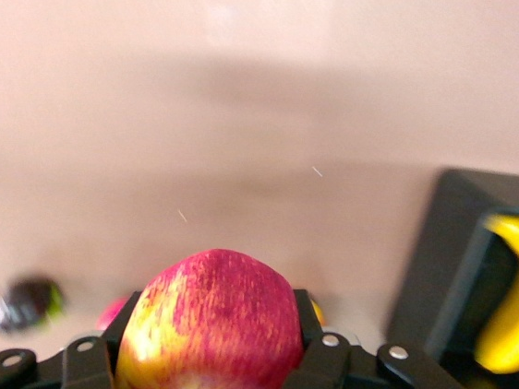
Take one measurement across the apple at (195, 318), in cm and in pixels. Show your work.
Physical size ≈ 5.7 cm
Edge pixels: (130, 318), (298, 318)
Size in pixels = 298 − 130 = 168 px
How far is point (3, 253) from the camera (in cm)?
41.6
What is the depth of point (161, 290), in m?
0.120
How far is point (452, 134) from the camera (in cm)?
32.3
